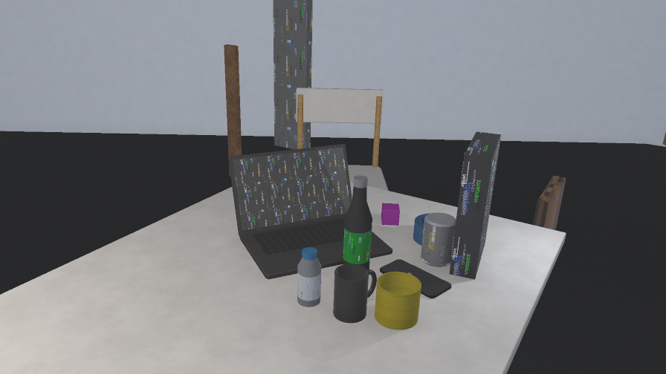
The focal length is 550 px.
<question>Camera-to-can at x=438, y=239 range?</question>
<answer>roughly 1.26 meters</answer>
<question>Camera-to-box at x=474, y=203 range?</question>
<answer>roughly 1.18 meters</answer>
<question>Camera-to-phone at x=427, y=278 range?</question>
<answer>roughly 1.22 meters</answer>
<question>Camera-to-surface at x=301, y=322 range?</question>
<answer>roughly 1.07 meters</answer>
<question>Camera-to-bottle at x=358, y=226 range?</question>
<answer>roughly 1.18 meters</answer>
